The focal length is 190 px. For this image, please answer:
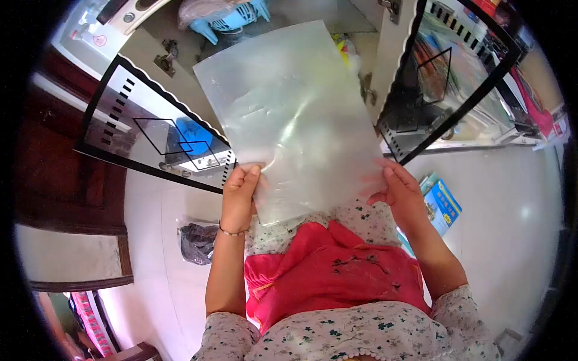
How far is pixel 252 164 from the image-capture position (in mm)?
302

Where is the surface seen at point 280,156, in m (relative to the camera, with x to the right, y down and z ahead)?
(-0.023, -0.046, 0.299)

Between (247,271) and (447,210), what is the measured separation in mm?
877

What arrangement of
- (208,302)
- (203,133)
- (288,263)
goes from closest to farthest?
(208,302) → (288,263) → (203,133)

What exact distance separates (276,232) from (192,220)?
0.752 meters

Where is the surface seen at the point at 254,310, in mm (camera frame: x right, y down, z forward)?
(-103, 323, 390)

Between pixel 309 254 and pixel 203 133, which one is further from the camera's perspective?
pixel 203 133

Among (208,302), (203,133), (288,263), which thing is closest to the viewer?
(208,302)

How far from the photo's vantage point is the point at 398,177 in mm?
251

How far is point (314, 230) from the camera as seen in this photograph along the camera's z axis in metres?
0.458

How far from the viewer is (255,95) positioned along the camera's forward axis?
258mm

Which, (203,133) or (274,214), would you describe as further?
(203,133)

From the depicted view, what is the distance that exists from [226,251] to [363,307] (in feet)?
0.782

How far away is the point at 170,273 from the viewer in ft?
2.917

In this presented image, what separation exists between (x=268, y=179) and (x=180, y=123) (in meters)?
0.477

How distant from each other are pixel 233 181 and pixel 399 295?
0.344 metres

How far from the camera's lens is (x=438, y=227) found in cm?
64.2

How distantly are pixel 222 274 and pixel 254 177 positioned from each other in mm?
186

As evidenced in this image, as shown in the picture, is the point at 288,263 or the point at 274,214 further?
the point at 288,263

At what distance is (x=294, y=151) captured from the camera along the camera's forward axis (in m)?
0.293

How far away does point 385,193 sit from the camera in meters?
0.292

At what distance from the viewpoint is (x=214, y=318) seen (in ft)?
0.801

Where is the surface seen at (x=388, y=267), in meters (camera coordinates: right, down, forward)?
(0.179, 0.158, 0.293)
